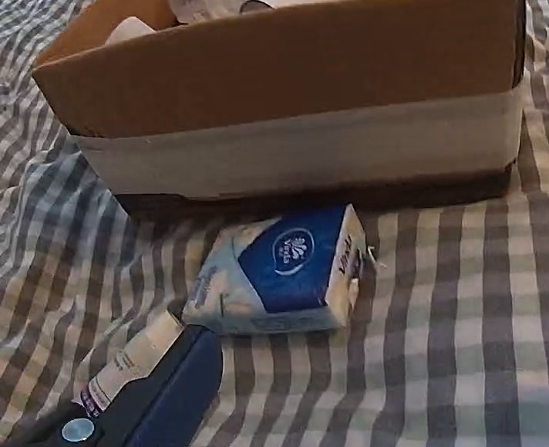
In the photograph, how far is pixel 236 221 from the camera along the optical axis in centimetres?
24.6

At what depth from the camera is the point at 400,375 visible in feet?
0.49

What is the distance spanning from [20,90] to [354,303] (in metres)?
0.40

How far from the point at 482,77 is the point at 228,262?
0.431 feet

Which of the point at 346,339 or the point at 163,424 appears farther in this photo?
the point at 346,339

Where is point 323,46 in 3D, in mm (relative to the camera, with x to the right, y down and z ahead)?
(15, -62, 159)

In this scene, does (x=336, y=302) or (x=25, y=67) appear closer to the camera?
(x=336, y=302)

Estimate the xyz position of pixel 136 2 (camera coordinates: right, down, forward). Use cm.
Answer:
(-9.5, -13.5, 27.3)

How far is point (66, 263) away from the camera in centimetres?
28.5

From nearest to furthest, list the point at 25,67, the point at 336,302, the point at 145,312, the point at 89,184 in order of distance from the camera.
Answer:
the point at 336,302, the point at 145,312, the point at 89,184, the point at 25,67

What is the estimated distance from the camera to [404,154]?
0.19 metres

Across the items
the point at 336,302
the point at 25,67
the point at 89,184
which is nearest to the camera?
the point at 336,302

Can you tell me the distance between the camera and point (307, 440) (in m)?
0.15

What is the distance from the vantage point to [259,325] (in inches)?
7.56

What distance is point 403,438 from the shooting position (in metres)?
0.13

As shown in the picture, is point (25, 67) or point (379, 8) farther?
point (25, 67)

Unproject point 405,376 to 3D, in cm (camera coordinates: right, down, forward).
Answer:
(4.1, 5.1, 14.7)

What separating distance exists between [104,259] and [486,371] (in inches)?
9.02

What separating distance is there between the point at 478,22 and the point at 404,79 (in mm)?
35

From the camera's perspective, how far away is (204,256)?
0.794 ft

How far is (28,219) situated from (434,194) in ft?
0.83

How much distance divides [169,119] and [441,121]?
0.11 meters

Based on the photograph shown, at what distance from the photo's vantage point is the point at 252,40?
16.3cm
